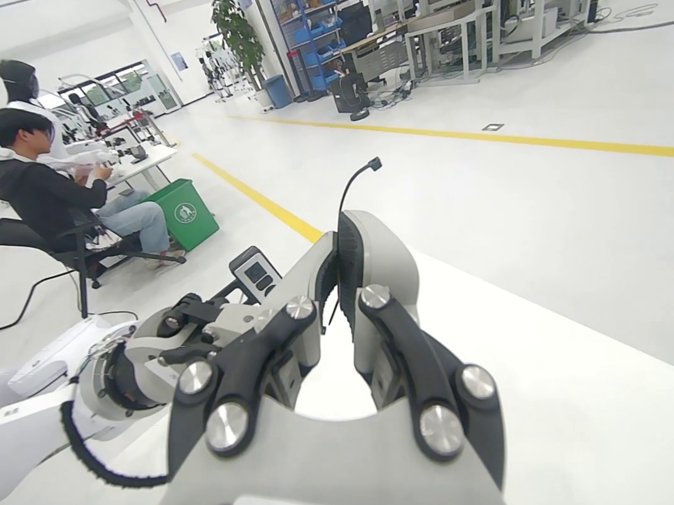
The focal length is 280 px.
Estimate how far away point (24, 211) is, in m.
1.481
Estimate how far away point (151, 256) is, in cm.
200.7
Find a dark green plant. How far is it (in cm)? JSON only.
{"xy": [238, 34], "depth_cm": 467.8}
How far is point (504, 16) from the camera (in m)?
3.098
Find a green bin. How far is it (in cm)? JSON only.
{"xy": [190, 223], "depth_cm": 218.1}
